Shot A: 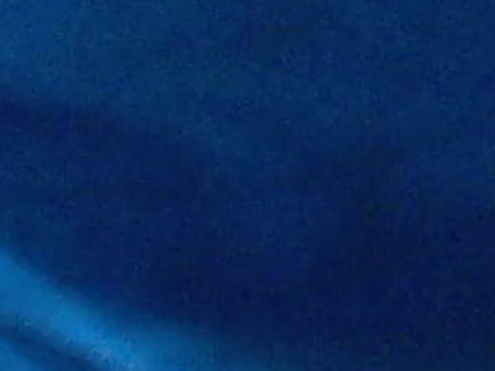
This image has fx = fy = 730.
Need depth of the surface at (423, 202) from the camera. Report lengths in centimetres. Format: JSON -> {"result_cm": 9.8}
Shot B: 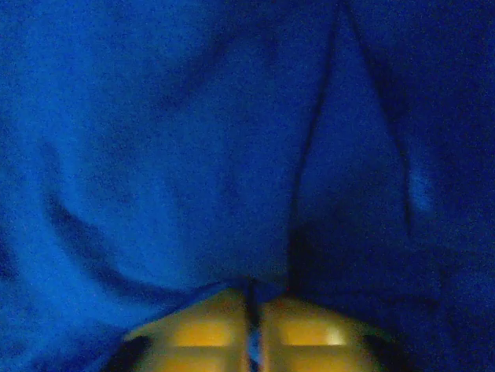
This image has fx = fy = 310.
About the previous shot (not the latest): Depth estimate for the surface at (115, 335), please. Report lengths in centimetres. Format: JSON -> {"result_cm": 10.2}
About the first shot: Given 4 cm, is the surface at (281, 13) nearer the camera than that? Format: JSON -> {"result": false}
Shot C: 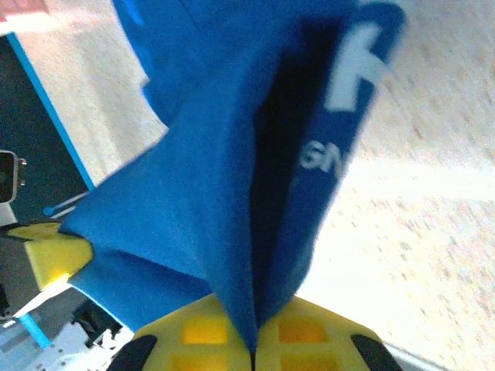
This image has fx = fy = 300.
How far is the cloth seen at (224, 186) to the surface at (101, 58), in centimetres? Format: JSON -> {"result_cm": 33.8}
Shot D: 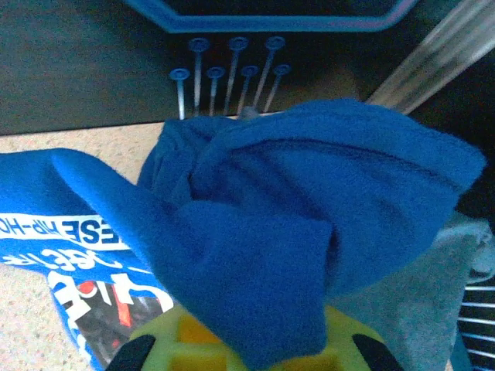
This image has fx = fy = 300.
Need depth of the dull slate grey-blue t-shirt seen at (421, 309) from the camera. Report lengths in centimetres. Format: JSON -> {"result_cm": 22.6}
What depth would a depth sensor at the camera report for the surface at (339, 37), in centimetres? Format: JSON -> {"result_cm": 29.8}
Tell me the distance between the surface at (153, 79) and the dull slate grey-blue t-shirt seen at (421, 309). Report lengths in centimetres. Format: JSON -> {"result_cm": 31.2}
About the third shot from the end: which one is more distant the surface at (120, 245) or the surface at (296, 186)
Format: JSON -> {"result": "surface at (120, 245)"}
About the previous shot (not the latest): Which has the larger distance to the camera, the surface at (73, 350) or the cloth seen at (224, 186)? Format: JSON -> {"result": "surface at (73, 350)"}
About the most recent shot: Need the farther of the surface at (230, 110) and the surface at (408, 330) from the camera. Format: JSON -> {"result": "surface at (230, 110)"}
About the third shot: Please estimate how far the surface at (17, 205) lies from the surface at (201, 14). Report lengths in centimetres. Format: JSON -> {"result_cm": 66.4}
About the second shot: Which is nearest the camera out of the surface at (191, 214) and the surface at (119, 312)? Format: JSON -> {"result": "surface at (191, 214)"}
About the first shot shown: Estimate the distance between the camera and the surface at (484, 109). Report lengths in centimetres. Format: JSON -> {"result_cm": 9.3}
